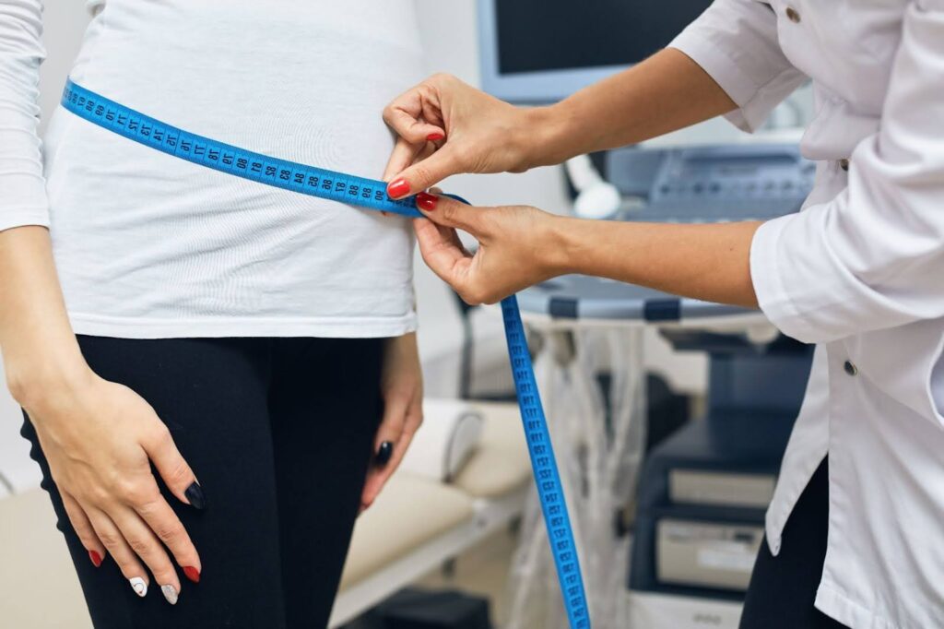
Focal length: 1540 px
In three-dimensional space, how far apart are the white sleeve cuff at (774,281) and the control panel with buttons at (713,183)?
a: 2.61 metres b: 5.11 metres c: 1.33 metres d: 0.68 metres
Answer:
c
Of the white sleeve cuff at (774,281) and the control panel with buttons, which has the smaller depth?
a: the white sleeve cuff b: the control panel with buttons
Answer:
a
